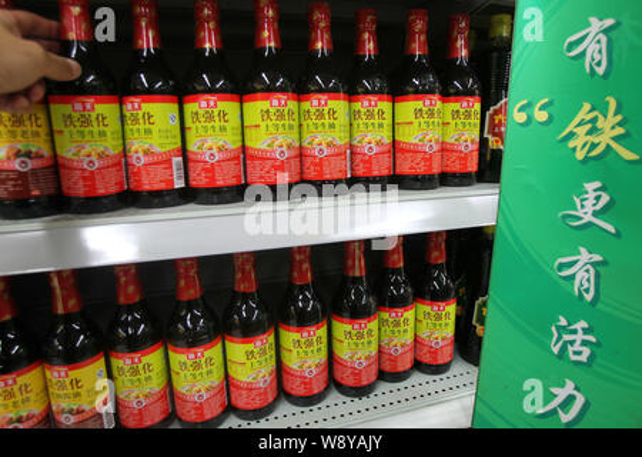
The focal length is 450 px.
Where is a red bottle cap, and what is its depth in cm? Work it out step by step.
Position in the image: (365, 33)
Edges: (365, 9), (367, 54)
Apparent size = √((367 − 365)² + (54 − 9)²) = 45 px
Actual size ≈ 6.2 cm
Depth = focal length × actual size / apparent size = 450 × 6.2 / 45 = 62.0 cm
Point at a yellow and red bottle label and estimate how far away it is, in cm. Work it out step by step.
Position in the image: (89, 144)
Edges: (79, 96), (99, 196)
Apparent size = √((99 − 79)² + (196 − 96)²) = 102 px
Actual size ≈ 11.1 cm
Depth = focal length × actual size / apparent size = 450 × 11.1 / 102 = 49.0 cm
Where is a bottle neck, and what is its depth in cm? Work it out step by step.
Position in the image: (64, 293)
Edges: (59, 272), (69, 313)
Apparent size = √((69 − 59)² + (313 − 272)²) = 42 px
Actual size ≈ 5.3 cm
Depth = focal length × actual size / apparent size = 450 × 5.3 / 42 = 56.8 cm
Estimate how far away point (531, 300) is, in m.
0.52
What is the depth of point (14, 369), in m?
0.54
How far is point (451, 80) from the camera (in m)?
0.67
